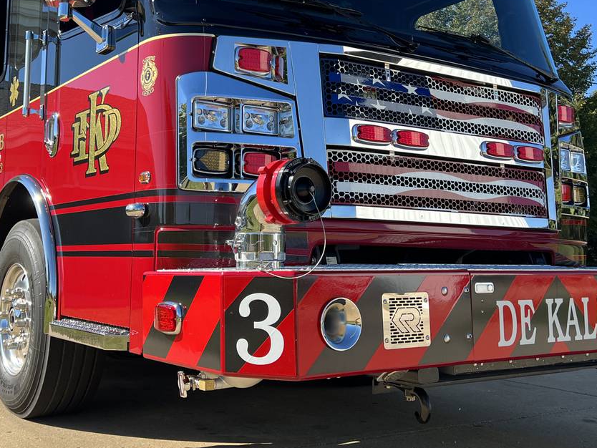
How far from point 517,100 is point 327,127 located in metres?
1.15

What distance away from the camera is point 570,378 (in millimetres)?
6093

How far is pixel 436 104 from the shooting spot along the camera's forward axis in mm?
3184

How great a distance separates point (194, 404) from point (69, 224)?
5.34 feet

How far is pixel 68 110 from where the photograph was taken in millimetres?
3423

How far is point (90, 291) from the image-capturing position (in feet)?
10.2

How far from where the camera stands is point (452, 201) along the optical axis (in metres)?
3.21

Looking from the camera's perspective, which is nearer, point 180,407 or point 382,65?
point 382,65

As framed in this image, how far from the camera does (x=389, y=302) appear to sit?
2.36 meters

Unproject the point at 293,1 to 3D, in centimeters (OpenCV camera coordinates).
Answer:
(-2, -91, 299)

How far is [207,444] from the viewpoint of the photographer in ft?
11.7

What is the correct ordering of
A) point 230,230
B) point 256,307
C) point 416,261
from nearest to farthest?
point 256,307
point 230,230
point 416,261

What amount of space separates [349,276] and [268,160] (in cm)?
61

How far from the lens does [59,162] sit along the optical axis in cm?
344

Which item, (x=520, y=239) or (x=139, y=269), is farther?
(x=520, y=239)

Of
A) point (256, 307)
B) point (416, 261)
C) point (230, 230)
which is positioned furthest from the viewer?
point (416, 261)

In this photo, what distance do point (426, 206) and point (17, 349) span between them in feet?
7.48

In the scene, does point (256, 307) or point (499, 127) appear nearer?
point (256, 307)

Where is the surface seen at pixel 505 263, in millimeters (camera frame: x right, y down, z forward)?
(970, 183, 3572)

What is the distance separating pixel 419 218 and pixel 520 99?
0.90 meters

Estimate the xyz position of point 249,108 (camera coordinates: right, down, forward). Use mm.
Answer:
(-179, -422, 2677)

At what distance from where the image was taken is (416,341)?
2413mm

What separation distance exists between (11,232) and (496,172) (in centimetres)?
249
